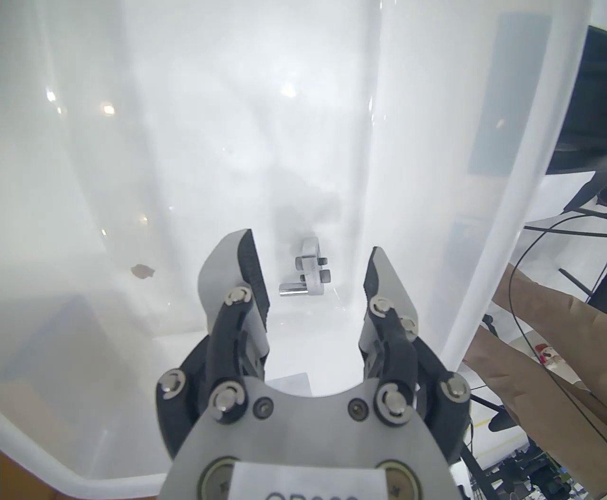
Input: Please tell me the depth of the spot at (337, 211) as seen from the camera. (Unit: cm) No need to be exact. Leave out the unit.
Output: 16
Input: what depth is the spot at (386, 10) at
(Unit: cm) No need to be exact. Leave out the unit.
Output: 11
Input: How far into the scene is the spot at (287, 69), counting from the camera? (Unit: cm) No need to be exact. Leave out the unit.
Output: 12
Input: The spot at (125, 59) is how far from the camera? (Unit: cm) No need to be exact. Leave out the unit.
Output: 10
